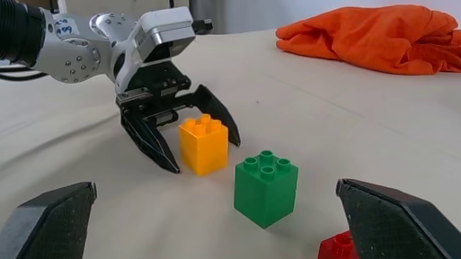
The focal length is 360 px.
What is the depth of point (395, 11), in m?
0.547
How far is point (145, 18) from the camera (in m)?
0.287
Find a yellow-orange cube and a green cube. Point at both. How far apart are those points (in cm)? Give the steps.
Yellow-orange cube: pixel (203, 135), depth ≈ 29.0 cm
Green cube: pixel (265, 178), depth ≈ 23.5 cm
Gap across the image ≈ 5.2 cm
Depth gap = 29.0 - 23.5 = 5.5 cm
Total distance = √(gap across the image² + depth gap²) = √(5.2² + 5.5²) = 7.6 cm
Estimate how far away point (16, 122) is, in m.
0.411
